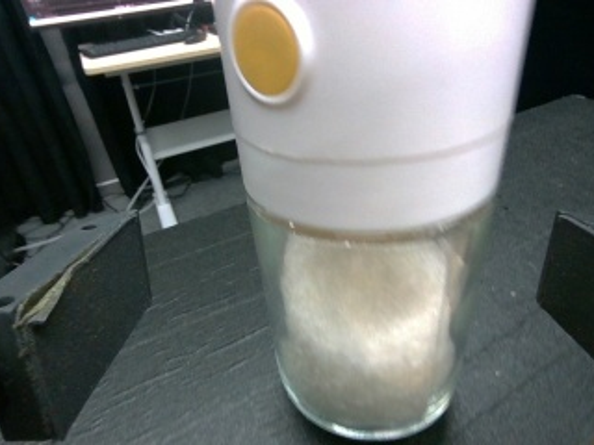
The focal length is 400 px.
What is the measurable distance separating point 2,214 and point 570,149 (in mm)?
1864

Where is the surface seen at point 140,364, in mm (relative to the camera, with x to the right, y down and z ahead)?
(-62, 56, 160)

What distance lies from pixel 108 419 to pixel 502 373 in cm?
13.8

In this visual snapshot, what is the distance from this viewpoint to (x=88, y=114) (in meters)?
1.69

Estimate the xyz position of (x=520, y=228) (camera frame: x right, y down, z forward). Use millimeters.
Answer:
(116, 3, 204)

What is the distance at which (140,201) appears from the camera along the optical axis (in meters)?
1.79

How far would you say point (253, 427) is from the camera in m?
0.13

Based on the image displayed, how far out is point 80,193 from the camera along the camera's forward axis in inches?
68.90

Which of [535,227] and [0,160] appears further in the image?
[0,160]

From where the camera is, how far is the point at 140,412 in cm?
14.3

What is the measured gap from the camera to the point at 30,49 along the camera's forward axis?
1.50 m

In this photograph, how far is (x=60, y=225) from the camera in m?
1.72

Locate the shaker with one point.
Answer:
[370,230]

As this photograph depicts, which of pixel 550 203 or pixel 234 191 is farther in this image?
pixel 234 191

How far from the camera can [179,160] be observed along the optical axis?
6.398ft

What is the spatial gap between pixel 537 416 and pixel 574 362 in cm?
2.9

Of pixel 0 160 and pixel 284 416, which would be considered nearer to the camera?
pixel 284 416

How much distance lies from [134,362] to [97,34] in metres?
1.70
